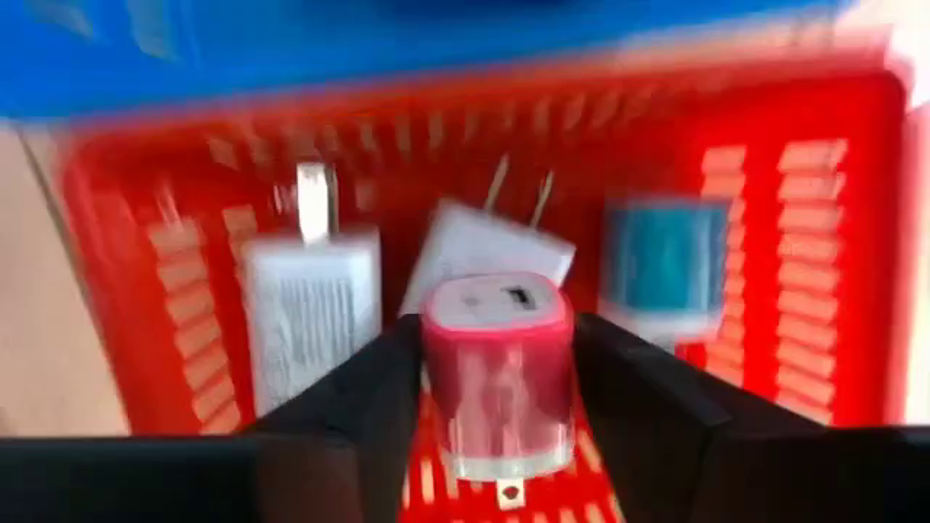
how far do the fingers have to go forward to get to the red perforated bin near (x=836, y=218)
5 millimetres.
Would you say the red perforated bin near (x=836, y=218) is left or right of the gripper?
Hmm, right.
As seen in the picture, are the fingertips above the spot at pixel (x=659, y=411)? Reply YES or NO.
YES.
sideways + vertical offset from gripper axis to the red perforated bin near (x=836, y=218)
It's 73 millimetres right and 27 millimetres up in the gripper's frame.
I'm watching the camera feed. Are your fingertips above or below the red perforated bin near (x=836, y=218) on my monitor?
The fingertips appear below the red perforated bin near (x=836, y=218) in the picture.
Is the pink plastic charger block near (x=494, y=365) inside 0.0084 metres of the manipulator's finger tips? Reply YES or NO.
NO
